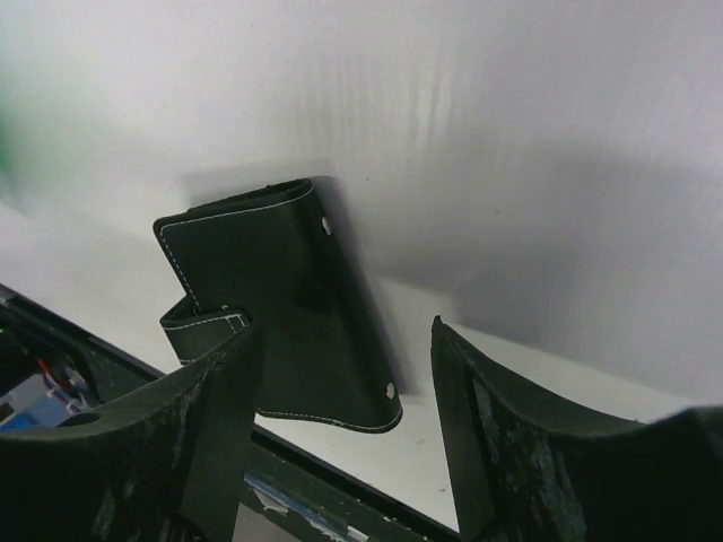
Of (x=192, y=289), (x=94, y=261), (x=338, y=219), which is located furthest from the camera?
(x=94, y=261)

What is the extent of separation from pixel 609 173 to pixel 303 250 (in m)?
0.091

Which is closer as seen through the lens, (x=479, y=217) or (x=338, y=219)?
(x=479, y=217)

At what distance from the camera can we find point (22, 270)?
349 mm

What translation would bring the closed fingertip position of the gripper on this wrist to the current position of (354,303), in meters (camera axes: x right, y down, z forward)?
(0.002, -0.009, 0.008)

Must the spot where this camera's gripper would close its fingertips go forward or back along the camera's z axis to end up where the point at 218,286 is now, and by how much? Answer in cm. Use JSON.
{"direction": "forward", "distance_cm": 2.4}

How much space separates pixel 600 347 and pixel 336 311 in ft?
0.276

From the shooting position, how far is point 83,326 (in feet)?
1.162

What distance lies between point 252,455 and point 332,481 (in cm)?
7.4

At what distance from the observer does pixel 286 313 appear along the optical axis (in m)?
0.166

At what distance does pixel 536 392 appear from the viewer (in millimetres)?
86

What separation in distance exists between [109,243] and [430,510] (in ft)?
0.760

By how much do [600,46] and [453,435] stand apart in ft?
0.307

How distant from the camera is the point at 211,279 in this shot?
0.566 feet

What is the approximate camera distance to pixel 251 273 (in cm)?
16.2

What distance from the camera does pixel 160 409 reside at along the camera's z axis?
0.077 m

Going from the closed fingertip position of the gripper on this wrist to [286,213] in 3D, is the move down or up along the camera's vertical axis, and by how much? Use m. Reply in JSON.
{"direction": "up", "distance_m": 0.039}

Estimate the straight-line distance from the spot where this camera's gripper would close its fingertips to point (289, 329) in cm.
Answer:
3.0

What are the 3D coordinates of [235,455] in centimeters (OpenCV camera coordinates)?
(-3.3, 4.6, 11.1)

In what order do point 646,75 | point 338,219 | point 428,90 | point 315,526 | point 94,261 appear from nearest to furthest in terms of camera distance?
point 646,75 → point 428,90 → point 338,219 → point 94,261 → point 315,526

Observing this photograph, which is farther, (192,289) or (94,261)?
(94,261)

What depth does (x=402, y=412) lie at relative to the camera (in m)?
0.186

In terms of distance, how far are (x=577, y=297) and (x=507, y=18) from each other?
75 millimetres

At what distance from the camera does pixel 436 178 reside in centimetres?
12.6

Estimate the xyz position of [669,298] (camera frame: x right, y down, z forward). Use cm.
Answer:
(7.8, 0.6, 11.2)

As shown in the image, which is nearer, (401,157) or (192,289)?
(401,157)

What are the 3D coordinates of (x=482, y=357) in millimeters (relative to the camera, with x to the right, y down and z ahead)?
(29, 21, 109)
